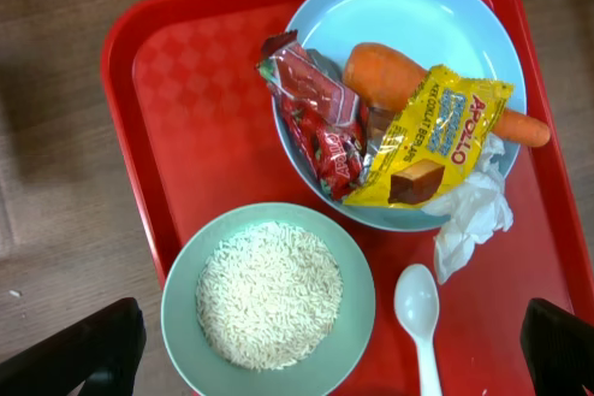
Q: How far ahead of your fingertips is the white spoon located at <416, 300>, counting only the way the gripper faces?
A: about 137 millimeters
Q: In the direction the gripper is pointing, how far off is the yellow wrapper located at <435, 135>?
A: about 125 millimeters
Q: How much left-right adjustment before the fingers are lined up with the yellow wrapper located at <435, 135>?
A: right: 53 millimeters
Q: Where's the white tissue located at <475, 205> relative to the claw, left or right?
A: right
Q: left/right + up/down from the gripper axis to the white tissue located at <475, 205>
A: right: 85 millimeters and down: 45 millimeters
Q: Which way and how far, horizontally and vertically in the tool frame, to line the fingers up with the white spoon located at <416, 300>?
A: right: 57 millimeters and down: 122 millimeters
